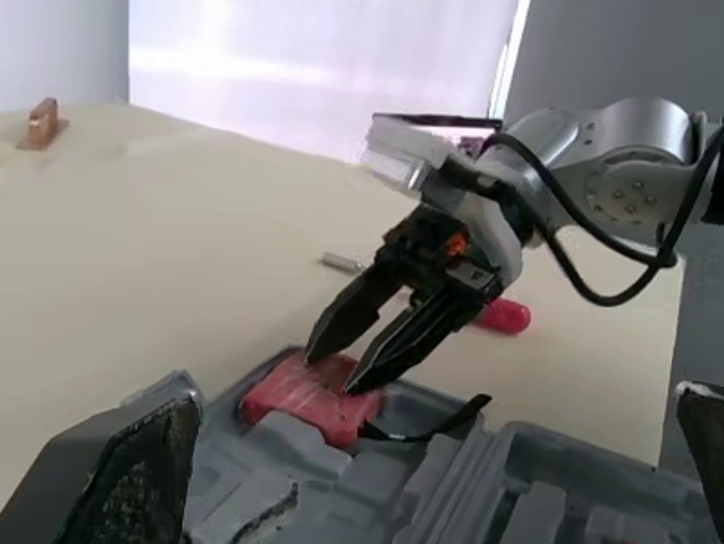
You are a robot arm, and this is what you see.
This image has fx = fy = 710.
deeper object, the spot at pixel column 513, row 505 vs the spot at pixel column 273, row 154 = The spot at pixel column 273, row 154.
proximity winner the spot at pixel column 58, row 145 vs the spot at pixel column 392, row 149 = The spot at pixel column 392, row 149.
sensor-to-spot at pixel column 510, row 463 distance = 12.7 inches.
